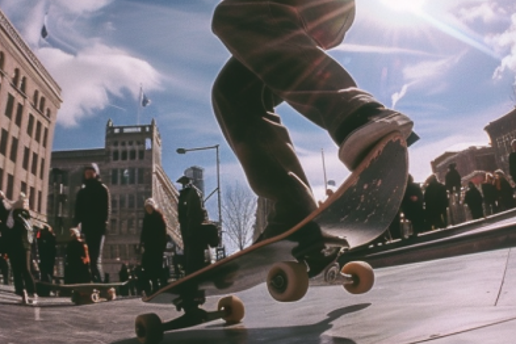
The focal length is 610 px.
**Question:** Quick one: depth of the skateboard near [296, 250]? [feet] Tell me briefly.
**Answer:** 5.3 feet from the camera.

**Question:** If you stretched a string from the baggy pant near [284, 71] straight to the skateboard near [296, 250], how long would it be? [feet] Tell me briefly.
**Answer:** Roughly 1.6 feet.

**Question:** Need depth of the baggy pant near [284, 71] from the camera. [feet] Tell me briefly.
**Answer:** It's 5.3 feet away.

